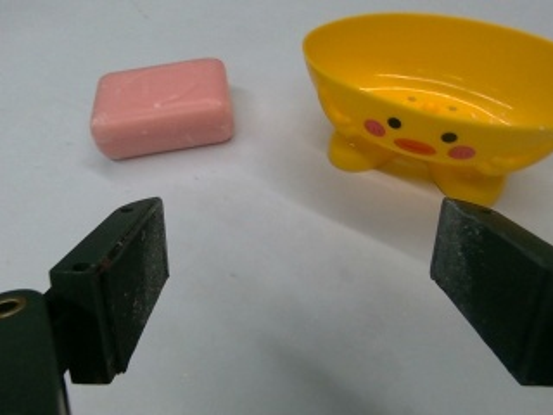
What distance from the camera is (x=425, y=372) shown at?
0.143m

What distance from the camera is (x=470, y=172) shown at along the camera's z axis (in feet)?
0.585

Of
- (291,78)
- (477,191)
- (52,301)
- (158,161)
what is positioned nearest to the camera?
(52,301)

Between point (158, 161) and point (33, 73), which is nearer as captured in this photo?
point (158, 161)

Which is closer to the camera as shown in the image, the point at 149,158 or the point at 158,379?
the point at 158,379

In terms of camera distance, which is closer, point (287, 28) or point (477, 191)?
point (477, 191)

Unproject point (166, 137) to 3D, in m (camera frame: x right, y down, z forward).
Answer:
(-0.060, -0.038, 0.205)

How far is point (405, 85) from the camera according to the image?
19.8cm

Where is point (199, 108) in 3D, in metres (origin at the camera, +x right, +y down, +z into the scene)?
(-0.041, -0.053, 0.201)

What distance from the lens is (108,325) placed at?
0.067 m

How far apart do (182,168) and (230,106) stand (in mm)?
44

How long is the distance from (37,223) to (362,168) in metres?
0.173

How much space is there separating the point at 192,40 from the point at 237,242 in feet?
0.623

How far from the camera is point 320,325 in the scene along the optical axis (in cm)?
15.5

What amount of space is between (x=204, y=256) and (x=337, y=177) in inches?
3.17

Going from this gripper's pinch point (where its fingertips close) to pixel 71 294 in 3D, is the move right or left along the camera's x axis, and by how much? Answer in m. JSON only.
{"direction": "left", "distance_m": 0.042}

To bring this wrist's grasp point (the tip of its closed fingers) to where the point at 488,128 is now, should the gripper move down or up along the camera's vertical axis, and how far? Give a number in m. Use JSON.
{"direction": "up", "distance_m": 0.035}

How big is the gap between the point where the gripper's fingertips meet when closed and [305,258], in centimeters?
6.3

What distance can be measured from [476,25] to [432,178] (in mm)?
74

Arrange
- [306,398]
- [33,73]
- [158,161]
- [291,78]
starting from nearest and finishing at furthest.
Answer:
[306,398] < [158,161] < [291,78] < [33,73]

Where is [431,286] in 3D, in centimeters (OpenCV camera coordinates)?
(6.6, 3.4, 16.2)

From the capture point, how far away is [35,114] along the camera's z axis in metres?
0.247

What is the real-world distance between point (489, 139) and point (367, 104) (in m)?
0.047

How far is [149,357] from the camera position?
0.151 meters

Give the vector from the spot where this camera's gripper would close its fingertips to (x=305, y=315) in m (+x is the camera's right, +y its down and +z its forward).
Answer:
(0.005, 0.039, 0.045)

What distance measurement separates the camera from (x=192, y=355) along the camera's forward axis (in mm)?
150

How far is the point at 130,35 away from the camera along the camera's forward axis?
0.987 feet
